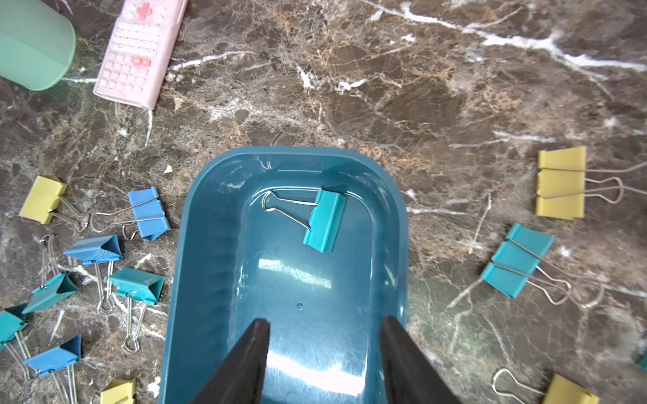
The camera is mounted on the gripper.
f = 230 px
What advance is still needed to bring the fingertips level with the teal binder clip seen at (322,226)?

111 mm more.

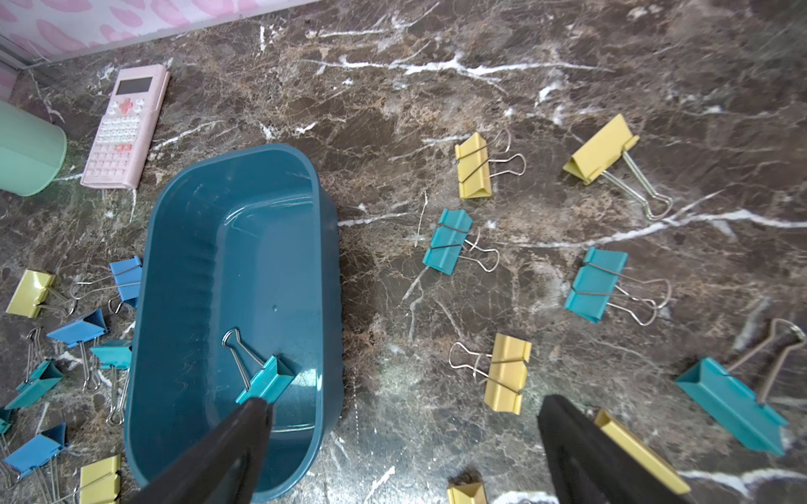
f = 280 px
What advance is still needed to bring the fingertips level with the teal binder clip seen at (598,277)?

122 mm more.

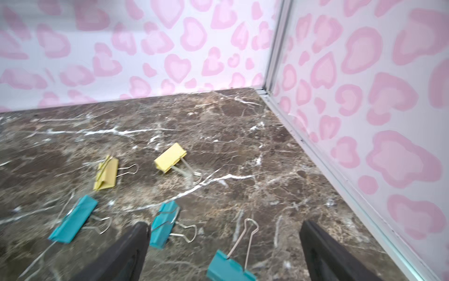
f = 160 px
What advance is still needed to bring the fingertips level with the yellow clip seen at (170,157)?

172 mm more.

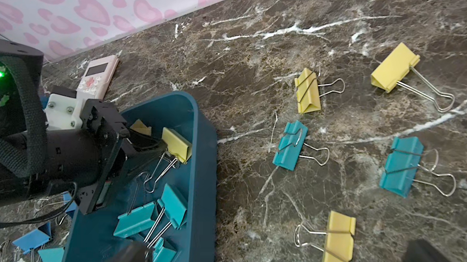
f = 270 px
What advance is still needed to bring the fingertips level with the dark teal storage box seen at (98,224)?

165 mm more.

